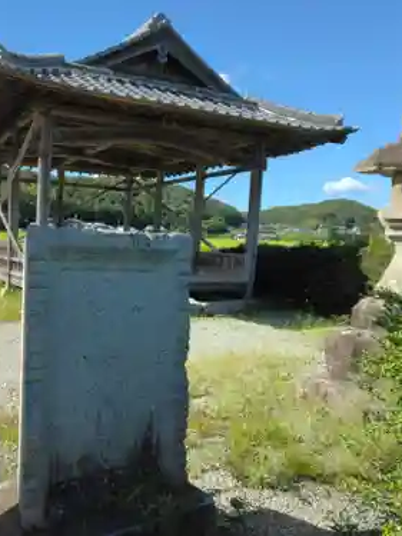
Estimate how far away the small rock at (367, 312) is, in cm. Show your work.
Edge pixels: (351, 312), (384, 312)
Real size: about 27.4 cm
Size in pixels = 384 - 351 = 33 px
Focal length: about 490 px
Distance from the camera = focal length * real size / size in pixels = 490 * 27.4 / 33 = 406.8 cm
